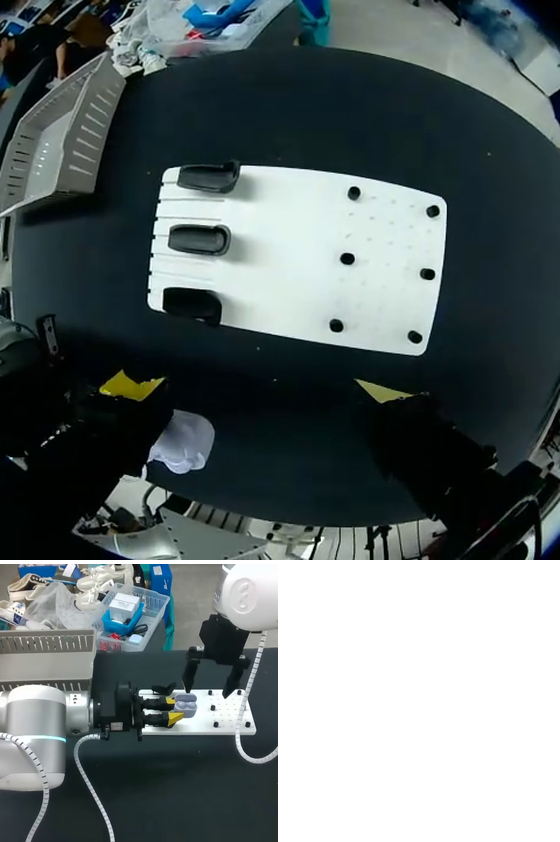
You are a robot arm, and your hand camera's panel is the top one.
Find the distance between the black stands at (200, 240) and the camera. Measure in centimeters.
20.5 cm.

Find the distance between the spot at pixel (236, 434) and the camera. Measure in centimeters.
25.3 cm.

Find the distance between the spot at pixel (291, 329) and the camera. Measure in centimeters.
22.9 cm.

Find the distance between the spot at pixel (311, 490) and the camera. Measure in centimeters.
24.6 cm.

Find the distance between the spot at pixel (155, 238) and the camera. Measure in centimeters.
24.3 cm.

Find the distance between the spot at pixel (283, 428) and the camera. Measure in centimeters.
24.4 cm.

What distance separates the spot at pixel (315, 387) from the camera? Measure in centimeters.
23.5 cm.

Camera distance of the spot at pixel (164, 309)? Measure in centimeters.
21.6 cm.

